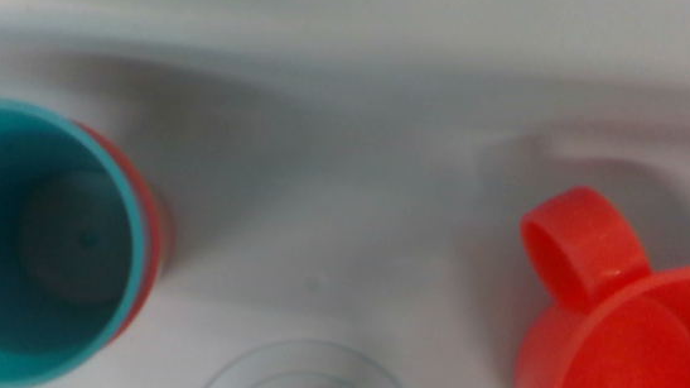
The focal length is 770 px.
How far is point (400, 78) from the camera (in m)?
0.130
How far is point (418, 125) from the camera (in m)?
0.171
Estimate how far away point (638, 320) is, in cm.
18.0
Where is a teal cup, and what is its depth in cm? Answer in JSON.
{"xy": [22, 220], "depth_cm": 16.3}
